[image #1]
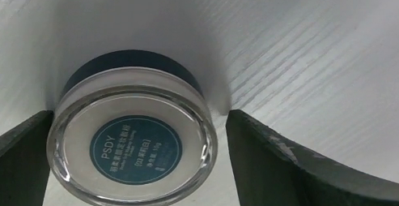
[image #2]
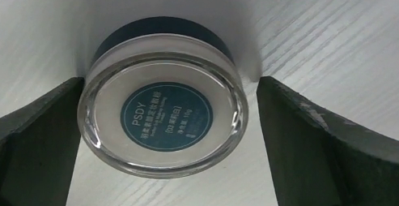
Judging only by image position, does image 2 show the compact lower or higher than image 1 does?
higher
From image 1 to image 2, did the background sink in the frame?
no
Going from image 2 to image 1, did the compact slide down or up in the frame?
down
